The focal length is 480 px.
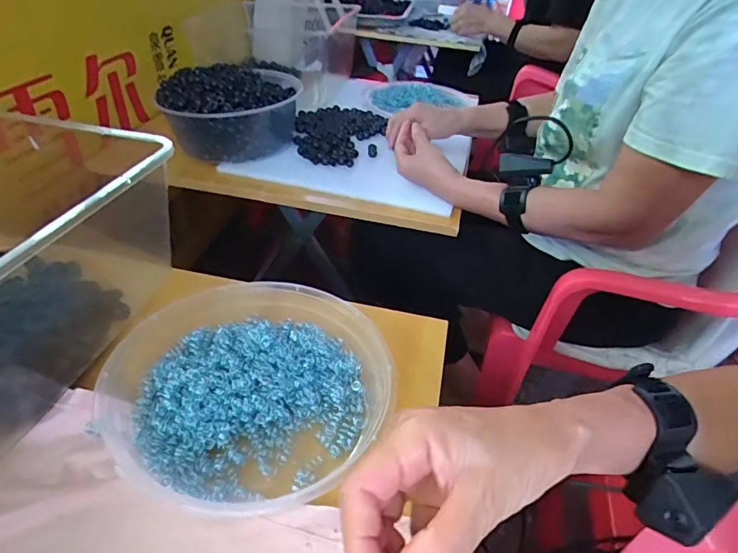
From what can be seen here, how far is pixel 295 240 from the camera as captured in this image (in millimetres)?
982

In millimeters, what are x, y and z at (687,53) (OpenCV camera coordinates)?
(307, -215, 456)

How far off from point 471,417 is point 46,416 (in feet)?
0.982

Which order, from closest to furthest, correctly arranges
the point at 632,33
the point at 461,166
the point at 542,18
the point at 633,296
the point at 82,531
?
the point at 82,531 < the point at 632,33 < the point at 633,296 < the point at 461,166 < the point at 542,18

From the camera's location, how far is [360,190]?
2.392 ft

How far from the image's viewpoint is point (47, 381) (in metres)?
0.348

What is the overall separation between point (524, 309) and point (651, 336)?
0.597 ft

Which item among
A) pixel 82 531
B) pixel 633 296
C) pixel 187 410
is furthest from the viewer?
pixel 633 296

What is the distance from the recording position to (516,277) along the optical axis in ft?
2.462

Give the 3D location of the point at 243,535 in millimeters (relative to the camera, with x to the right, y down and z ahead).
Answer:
(-78, 160, 295)

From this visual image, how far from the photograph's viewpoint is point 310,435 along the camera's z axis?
1.142 ft

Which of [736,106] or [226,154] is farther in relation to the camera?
[226,154]

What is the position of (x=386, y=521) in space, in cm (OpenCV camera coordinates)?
(0.9, 12.5, 24.3)

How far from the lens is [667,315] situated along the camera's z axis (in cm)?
66.2

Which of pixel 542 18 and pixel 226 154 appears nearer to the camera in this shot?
pixel 226 154

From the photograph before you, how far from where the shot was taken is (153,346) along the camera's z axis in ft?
1.258

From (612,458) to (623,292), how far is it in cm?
37.1

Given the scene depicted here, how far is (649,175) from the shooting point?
51.1cm

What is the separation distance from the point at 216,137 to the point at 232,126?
0.030 metres

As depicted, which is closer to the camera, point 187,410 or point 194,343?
point 187,410

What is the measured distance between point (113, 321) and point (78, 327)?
0.026 meters

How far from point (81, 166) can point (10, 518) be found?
24.22 inches

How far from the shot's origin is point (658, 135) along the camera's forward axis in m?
0.484
